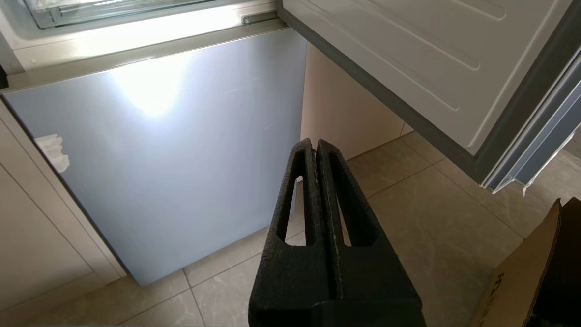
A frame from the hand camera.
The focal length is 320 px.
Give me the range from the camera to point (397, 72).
Somewhere near 0.47m.
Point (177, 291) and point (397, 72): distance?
~1.01m
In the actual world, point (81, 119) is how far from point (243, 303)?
roughly 0.75m
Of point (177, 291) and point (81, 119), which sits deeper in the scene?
Point (177, 291) sits farther back.
